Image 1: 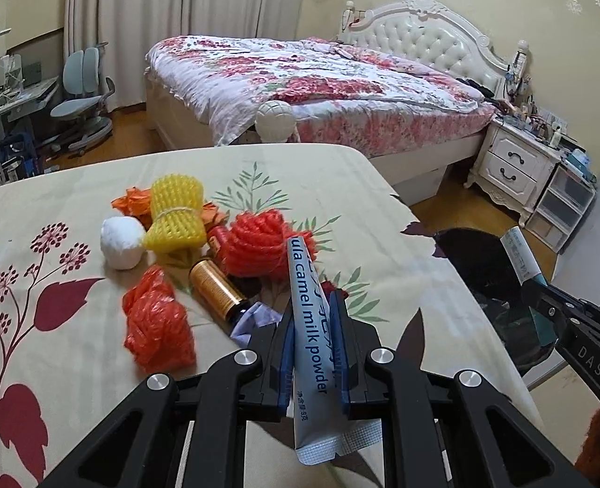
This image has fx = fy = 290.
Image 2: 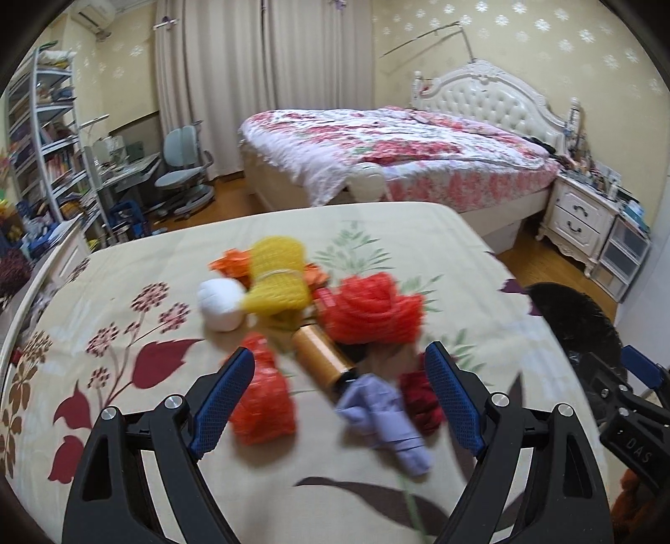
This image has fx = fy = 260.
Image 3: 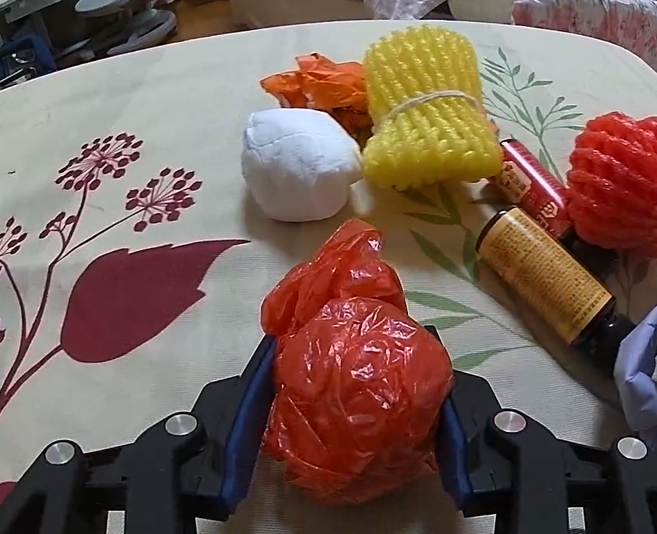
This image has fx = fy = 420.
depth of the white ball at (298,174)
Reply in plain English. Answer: The white ball at (298,174) lies at roughly 0.15 m from the camera.
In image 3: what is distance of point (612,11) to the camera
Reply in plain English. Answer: The z-distance from the camera to point (612,11) is 0.56 m.
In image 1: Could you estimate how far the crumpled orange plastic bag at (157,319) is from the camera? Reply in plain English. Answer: The crumpled orange plastic bag at (157,319) appears at a camera distance of 0.15 m.
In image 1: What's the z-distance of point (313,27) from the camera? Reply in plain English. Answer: The camera depth at point (313,27) is 2.69 m.
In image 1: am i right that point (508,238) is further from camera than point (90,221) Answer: No
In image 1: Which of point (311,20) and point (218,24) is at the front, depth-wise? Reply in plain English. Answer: Weighing point (311,20) against point (218,24) for camera distance, the nearer is point (218,24).
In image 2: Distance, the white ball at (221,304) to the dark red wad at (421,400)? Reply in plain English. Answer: The dark red wad at (421,400) lies at a distance from the white ball at (221,304) of about 0.17 m.
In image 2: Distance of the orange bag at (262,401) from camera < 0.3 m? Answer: Yes
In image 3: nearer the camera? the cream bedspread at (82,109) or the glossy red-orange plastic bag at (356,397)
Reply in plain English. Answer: The cream bedspread at (82,109) and the glossy red-orange plastic bag at (356,397) differ in depth, and the closer of them is the glossy red-orange plastic bag.
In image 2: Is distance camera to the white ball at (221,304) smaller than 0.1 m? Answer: No
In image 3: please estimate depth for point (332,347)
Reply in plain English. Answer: From where the picture was taken, point (332,347) is about 0.09 m away.
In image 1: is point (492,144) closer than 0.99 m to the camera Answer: No
